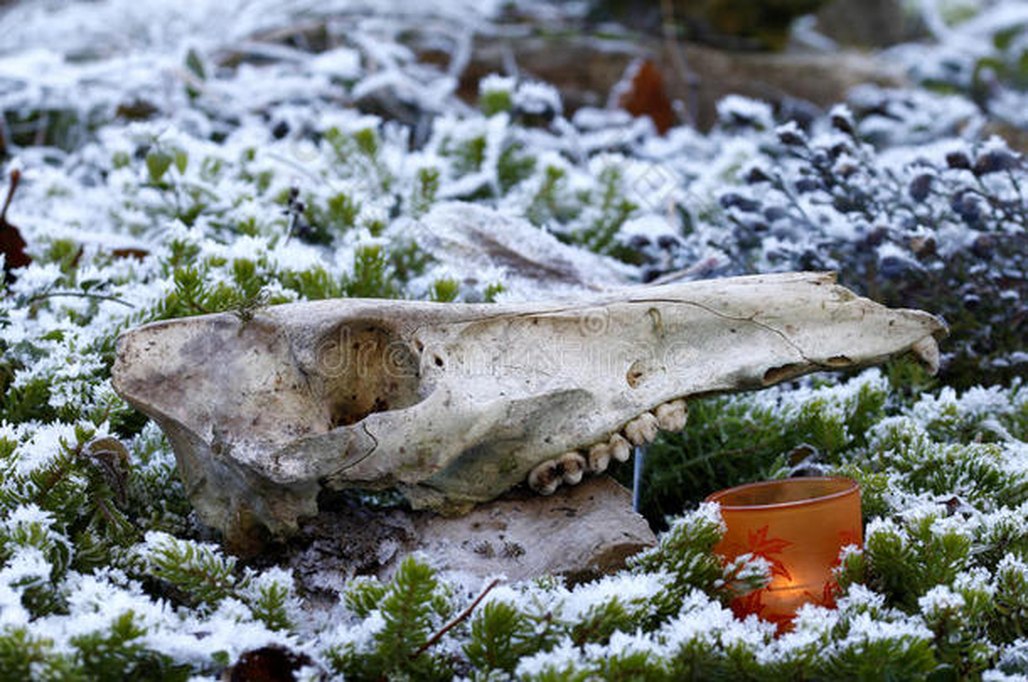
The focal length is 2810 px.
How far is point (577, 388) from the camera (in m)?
1.290
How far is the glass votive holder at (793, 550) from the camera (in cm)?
125.7
